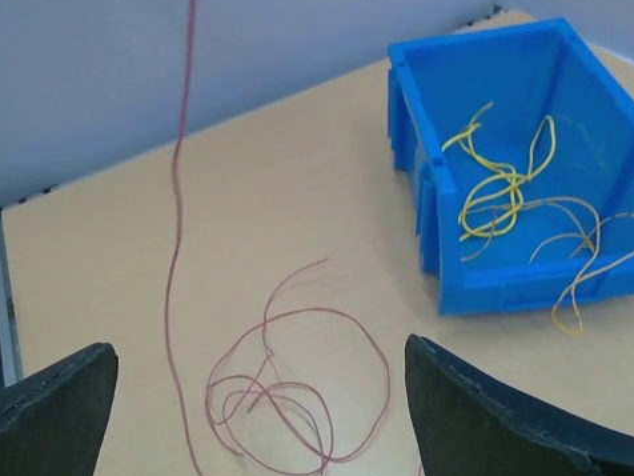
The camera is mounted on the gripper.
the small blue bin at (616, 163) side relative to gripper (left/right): right
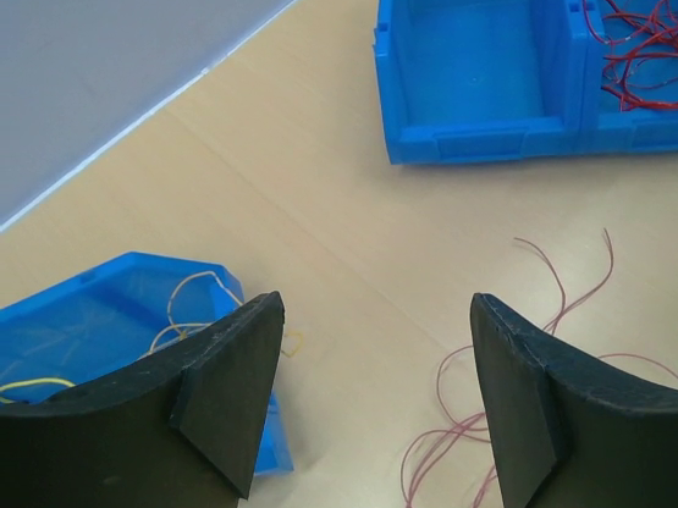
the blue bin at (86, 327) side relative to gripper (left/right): left
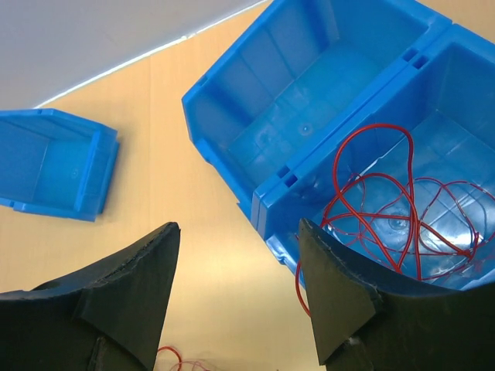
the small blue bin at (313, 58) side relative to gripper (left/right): right
